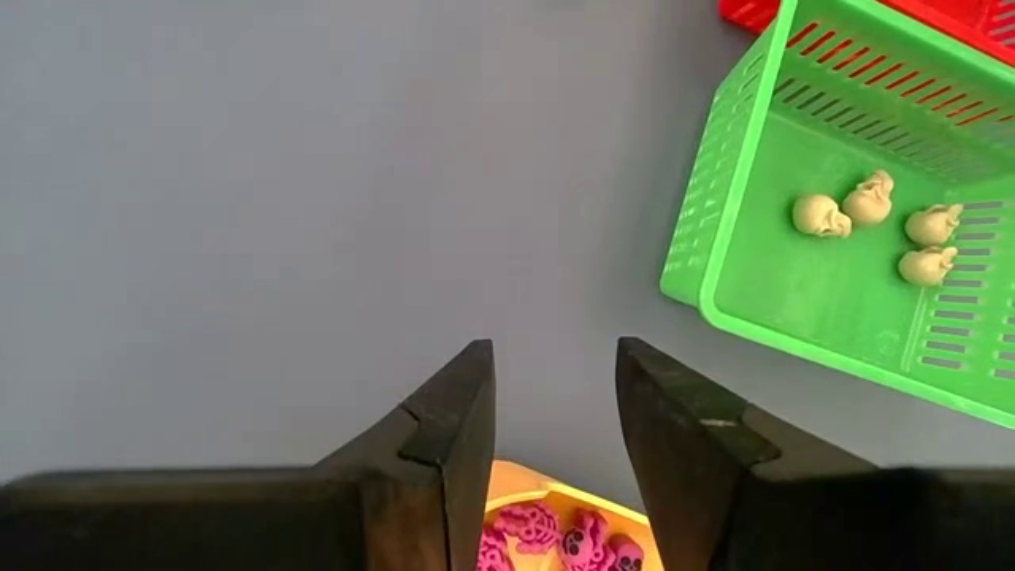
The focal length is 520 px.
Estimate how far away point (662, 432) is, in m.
0.082
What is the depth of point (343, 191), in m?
0.184
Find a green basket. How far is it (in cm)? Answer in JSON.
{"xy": [858, 94], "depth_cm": 19.2}
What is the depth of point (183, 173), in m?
0.174
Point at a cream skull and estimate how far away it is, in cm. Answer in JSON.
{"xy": [819, 221], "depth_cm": 20.3}
